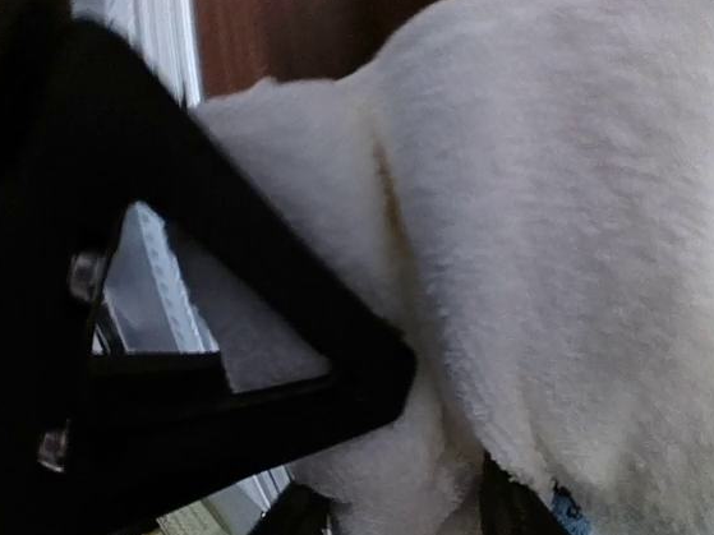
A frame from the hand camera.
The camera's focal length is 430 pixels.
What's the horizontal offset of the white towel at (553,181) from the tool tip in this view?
2.2 centimeters to the right, roughly.
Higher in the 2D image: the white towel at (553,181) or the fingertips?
In the 2D image, the white towel at (553,181) appears higher than the fingertips.
